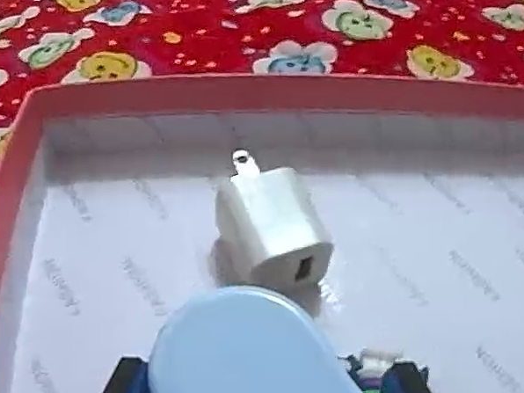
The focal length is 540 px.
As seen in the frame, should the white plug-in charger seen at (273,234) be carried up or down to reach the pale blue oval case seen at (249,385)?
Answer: down
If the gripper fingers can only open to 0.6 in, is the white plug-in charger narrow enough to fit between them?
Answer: nope
